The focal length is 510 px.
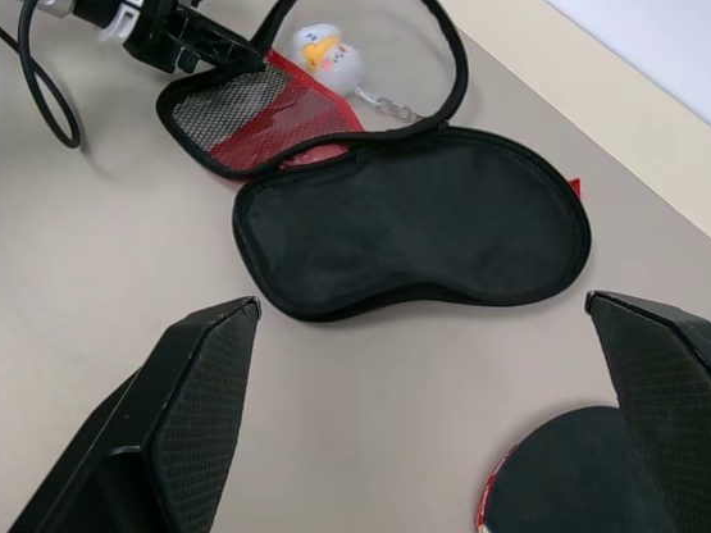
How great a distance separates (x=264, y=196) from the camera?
0.337m

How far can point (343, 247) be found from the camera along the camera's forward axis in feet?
1.075

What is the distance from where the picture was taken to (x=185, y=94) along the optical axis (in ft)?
1.218

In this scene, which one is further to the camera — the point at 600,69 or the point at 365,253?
the point at 600,69

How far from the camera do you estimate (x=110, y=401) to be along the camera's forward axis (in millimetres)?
68

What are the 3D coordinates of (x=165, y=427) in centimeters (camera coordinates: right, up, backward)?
(-2.4, -2.0, -6.4)

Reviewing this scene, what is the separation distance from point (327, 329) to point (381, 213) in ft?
0.307

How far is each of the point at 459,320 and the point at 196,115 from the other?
0.233m

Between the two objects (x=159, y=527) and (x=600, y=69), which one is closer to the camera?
(x=159, y=527)

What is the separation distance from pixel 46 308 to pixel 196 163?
13.4 cm

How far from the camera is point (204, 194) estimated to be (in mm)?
345

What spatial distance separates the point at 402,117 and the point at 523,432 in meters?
0.254

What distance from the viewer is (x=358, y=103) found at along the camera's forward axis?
0.409 m

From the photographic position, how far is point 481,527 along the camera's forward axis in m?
0.251

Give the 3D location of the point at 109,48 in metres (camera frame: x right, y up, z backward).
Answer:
(-0.188, 0.167, -0.389)

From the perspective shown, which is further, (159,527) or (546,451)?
(546,451)

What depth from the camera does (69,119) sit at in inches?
13.41

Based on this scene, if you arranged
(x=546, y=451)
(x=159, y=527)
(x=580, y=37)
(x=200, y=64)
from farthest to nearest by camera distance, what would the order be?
(x=580, y=37)
(x=200, y=64)
(x=546, y=451)
(x=159, y=527)

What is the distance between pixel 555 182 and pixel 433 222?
0.108 metres

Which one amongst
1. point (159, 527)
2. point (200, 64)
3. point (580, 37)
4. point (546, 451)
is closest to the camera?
point (159, 527)

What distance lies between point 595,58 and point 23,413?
586mm

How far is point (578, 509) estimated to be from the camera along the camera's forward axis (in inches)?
10.19

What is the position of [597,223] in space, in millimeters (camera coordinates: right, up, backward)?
(188, 33, -387)
